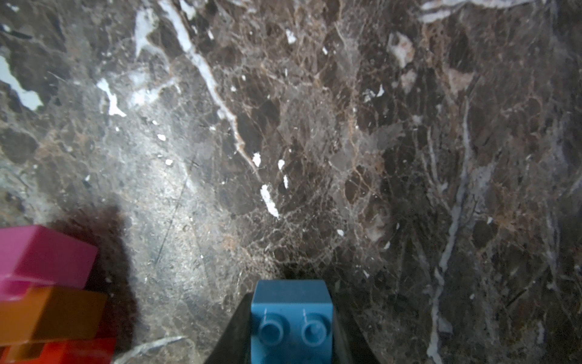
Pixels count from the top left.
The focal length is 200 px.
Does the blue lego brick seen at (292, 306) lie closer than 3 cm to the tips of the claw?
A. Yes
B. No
A.
